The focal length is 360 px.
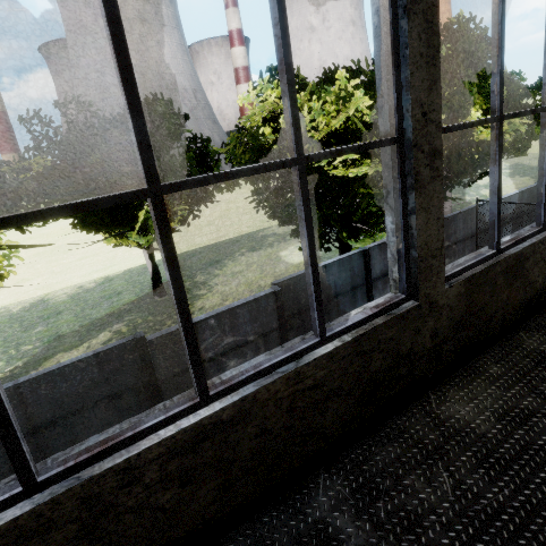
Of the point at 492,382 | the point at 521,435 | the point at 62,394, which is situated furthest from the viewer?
the point at 62,394

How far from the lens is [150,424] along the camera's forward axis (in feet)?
6.86

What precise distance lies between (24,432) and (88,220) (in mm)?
10747

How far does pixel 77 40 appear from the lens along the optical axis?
191 feet

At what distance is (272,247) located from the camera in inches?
929

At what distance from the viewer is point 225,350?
300 inches

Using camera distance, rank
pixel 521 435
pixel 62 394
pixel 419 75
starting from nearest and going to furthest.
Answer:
pixel 419 75, pixel 521 435, pixel 62 394

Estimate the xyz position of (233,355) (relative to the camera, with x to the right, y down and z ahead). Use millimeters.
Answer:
(-835, 1698, 7769)

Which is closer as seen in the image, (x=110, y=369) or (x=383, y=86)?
(x=383, y=86)

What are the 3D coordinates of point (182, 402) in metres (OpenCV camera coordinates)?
(-0.54, 0.77, 2.22)

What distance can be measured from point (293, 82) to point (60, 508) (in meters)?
2.57

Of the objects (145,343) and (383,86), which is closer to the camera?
(383,86)

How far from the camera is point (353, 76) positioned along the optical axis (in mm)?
10193

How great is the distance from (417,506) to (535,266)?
2902 mm

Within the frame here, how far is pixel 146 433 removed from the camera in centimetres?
208

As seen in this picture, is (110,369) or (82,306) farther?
(82,306)

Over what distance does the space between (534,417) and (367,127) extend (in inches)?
313

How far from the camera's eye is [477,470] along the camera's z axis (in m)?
2.67

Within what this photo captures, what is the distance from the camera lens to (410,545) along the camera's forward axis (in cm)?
230

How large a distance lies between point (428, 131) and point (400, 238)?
825 millimetres

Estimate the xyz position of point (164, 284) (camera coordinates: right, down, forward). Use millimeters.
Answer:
(-6028, 608, 20036)

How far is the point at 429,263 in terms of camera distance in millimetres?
3016

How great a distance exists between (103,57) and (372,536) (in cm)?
7346
